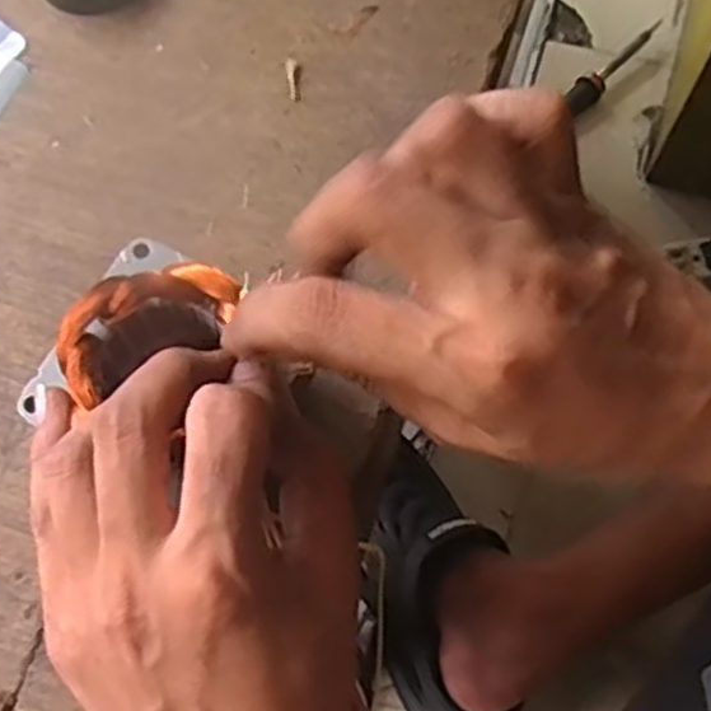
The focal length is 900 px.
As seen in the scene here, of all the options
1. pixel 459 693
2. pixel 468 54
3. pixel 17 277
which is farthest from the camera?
pixel 459 693

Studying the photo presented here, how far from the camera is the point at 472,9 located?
40.1 centimetres

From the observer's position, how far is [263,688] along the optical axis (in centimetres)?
23.4

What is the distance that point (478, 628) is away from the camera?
670 millimetres

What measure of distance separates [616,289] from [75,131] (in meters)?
0.244

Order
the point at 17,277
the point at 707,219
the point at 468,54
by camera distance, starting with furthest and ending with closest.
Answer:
the point at 707,219 → the point at 468,54 → the point at 17,277

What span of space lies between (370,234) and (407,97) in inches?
7.02

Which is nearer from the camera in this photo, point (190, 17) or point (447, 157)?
point (447, 157)

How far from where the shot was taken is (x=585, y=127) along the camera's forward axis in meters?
0.988

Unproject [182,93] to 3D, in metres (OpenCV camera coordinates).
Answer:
(-0.074, -0.112, 0.386)

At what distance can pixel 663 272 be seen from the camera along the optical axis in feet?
0.863

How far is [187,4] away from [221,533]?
0.890ft

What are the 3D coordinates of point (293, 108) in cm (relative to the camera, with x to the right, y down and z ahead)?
(-2.6, -10.4, 38.3)

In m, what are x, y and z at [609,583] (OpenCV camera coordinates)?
(0.182, 0.163, 0.649)

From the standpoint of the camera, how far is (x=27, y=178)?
0.370m

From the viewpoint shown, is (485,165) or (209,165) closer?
(485,165)

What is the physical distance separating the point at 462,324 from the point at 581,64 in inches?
33.69

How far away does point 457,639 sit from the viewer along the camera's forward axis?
2.210ft

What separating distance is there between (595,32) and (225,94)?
2.532ft

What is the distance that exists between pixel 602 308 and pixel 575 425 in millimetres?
31

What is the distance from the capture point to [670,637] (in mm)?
743

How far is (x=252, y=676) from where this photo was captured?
23.2cm
